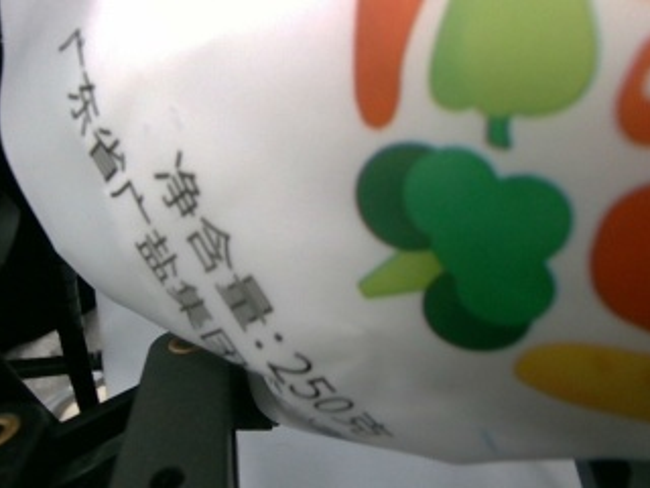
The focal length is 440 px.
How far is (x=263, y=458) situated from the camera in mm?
149

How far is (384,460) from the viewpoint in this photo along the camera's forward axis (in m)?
0.13

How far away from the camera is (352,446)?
0.14 meters

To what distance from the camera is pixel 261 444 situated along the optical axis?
0.501 feet

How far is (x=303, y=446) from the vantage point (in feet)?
0.48

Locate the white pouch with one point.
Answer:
(407, 204)
